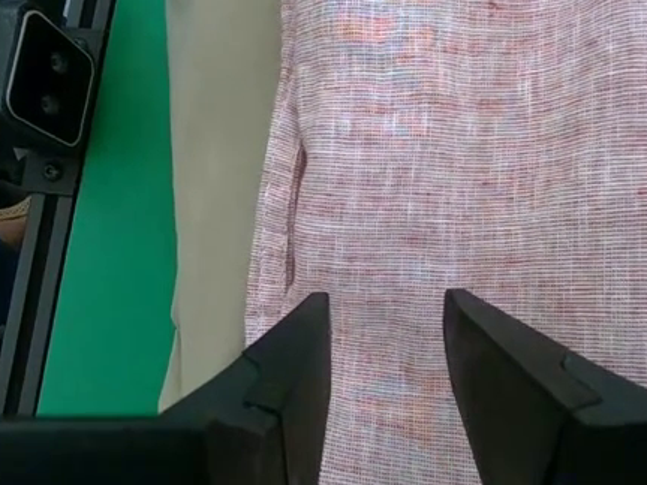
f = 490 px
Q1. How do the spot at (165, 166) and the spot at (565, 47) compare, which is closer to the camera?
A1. The spot at (565, 47).

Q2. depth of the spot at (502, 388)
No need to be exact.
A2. 0.07 metres.

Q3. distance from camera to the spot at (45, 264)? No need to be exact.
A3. 0.22 metres.

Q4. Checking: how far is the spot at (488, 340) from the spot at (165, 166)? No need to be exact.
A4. 0.18 metres.

